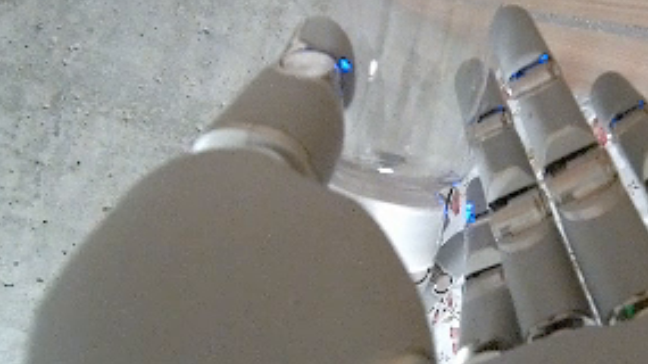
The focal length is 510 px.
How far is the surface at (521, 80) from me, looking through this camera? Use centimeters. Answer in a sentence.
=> Relative to the camera, the surface at (521, 80) sits at a depth of 12.1 cm.
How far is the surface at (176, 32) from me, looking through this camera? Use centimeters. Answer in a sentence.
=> Relative to the camera, the surface at (176, 32) sits at a depth of 72.2 cm.
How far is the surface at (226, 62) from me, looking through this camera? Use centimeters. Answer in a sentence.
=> Relative to the camera, the surface at (226, 62) sits at a depth of 74.9 cm.
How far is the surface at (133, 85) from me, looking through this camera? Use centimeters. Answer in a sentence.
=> Relative to the camera, the surface at (133, 85) sits at a depth of 72.8 cm.
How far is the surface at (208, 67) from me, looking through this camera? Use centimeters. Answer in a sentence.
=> Relative to the camera, the surface at (208, 67) sits at a depth of 74.6 cm.
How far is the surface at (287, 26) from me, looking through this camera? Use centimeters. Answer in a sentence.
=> Relative to the camera, the surface at (287, 26) sits at a depth of 75.8 cm.
